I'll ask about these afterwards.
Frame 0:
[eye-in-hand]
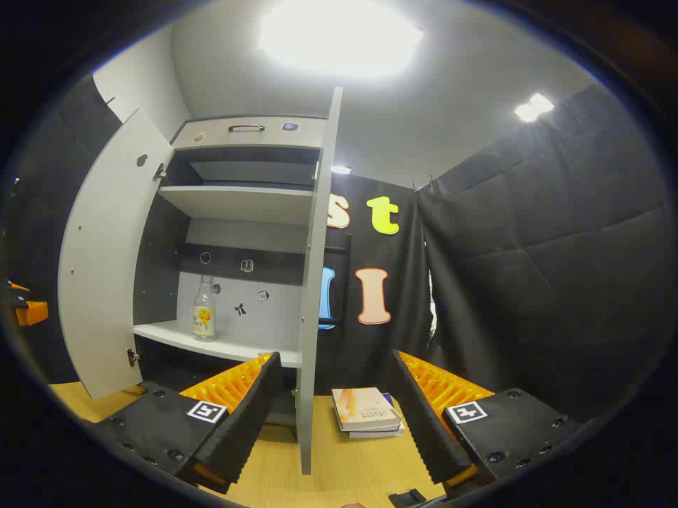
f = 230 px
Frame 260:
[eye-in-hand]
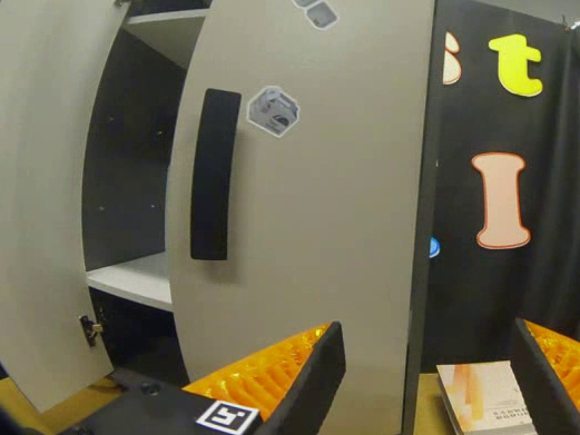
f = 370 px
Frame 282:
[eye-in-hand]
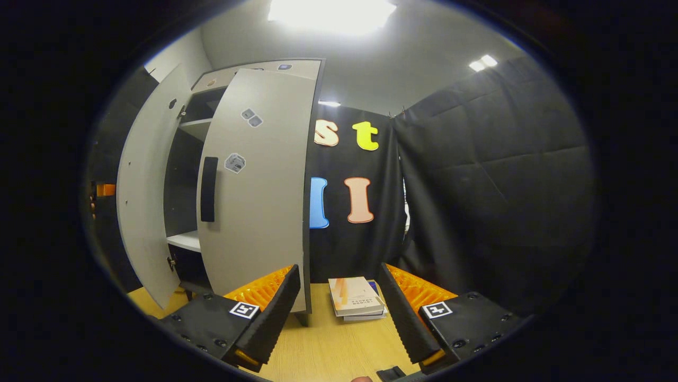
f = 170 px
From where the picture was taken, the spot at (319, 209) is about 848 mm away.
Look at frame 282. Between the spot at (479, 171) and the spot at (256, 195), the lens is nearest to the spot at (256, 195).
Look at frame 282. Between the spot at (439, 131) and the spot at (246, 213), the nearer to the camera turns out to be the spot at (246, 213).
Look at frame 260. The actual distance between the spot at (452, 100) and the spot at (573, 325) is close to 902 mm.
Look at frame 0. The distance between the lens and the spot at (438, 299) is 1043 mm.
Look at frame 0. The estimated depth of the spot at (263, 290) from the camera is 732 mm.
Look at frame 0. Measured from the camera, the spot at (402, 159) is 1478 mm away.
